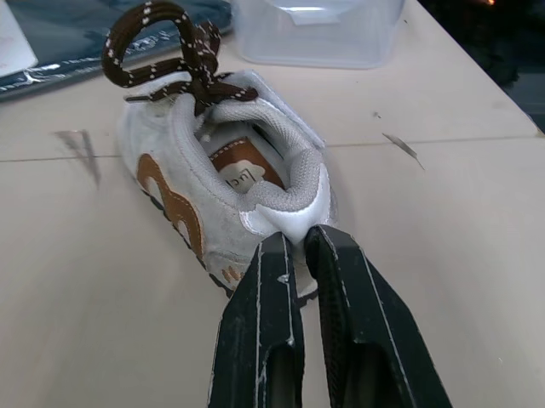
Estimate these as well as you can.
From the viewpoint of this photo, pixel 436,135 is 21.8 centimetres away.
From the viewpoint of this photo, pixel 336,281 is 7.1 centimetres away.
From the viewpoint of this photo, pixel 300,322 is 6.2 centimetres away.
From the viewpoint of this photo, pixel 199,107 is 13.5 centimetres away.
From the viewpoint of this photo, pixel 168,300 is 14.6 centimetres away.
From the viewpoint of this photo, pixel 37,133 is 22.5 centimetres away.
